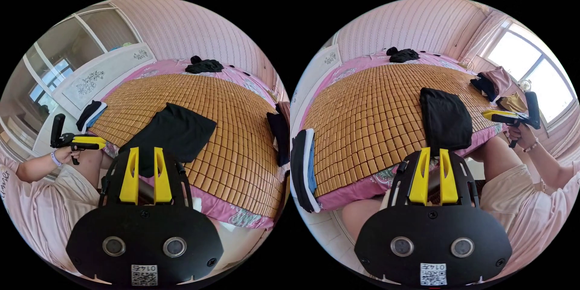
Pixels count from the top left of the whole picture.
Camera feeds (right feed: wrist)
(1) How far does the black short sleeve at <446, 119> lie from the point of view of this shot? Use inches.
Solution: 11.9
(2) Say the depth of the bamboo mat at <366, 112>. Use inches.
Solution: 8.7
(3) what depth is the spot at <481, 145> at
Use inches.
Solution: 16.3
(4) Let me know the depth of the spot at <409, 169>. Use inches.
Solution: 3.3
(5) how far is the bamboo mat at <366, 112> from the black short sleeve at <446, 119> in real life
Use inches.
Solution: 11.6
(6) Let me check the distance from the spot at <377, 111> to the spot at <409, 169>. Use inches.
Solution: 10.9
(7) From where this photo was taken, how far away is the spot at <372, 192>? Use inches.
Solution: 6.9
(8) What is the distance between the camera and the spot at <483, 128>? Use inches.
Solution: 15.0
